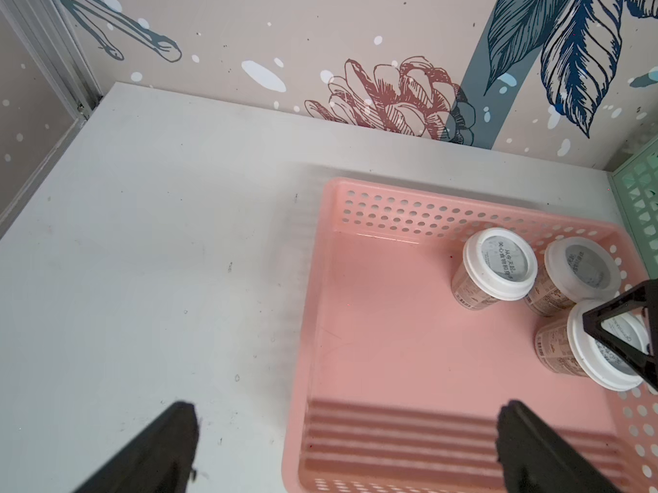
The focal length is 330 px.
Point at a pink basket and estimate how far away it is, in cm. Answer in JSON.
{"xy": [410, 371], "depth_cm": 33.2}
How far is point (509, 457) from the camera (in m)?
0.09
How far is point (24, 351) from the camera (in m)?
0.30
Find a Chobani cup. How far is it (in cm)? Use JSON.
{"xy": [497, 272], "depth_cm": 32.4}
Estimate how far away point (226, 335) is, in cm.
32.8
